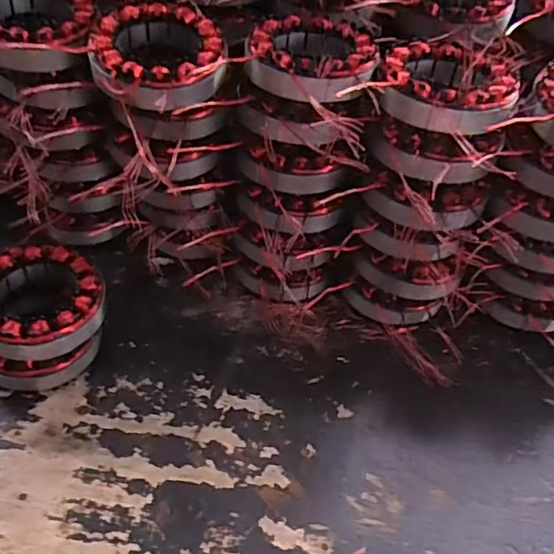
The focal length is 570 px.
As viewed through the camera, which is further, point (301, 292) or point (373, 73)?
point (301, 292)

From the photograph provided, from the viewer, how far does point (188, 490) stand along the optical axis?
0.36 meters

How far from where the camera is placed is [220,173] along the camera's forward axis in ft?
1.39

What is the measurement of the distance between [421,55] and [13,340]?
32.7 cm

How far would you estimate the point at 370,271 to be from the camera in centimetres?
43.5

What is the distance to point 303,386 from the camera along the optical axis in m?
0.42

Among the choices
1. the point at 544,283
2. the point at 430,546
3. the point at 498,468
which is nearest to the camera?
the point at 430,546

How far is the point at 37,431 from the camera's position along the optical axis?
369mm

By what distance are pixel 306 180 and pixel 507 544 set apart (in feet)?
0.89

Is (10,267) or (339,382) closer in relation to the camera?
(10,267)

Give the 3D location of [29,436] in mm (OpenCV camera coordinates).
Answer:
(-164, 106, 365)

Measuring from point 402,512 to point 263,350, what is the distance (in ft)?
0.48

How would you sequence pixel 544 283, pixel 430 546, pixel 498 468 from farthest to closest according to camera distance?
pixel 544 283 → pixel 498 468 → pixel 430 546

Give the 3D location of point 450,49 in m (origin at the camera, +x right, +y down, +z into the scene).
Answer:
(0.118, -0.156, 0.399)

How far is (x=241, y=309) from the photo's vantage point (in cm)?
45.9

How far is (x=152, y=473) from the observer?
359 mm

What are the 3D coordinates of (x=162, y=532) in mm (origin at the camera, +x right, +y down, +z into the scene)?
(-69, 154, 335)

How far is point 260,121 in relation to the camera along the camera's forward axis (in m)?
0.38

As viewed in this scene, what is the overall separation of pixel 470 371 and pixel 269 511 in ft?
0.62

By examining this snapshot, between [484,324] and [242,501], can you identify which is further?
[484,324]

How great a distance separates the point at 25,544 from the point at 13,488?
0.117ft

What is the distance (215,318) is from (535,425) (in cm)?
24.9

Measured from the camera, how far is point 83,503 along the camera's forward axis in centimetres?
34.0
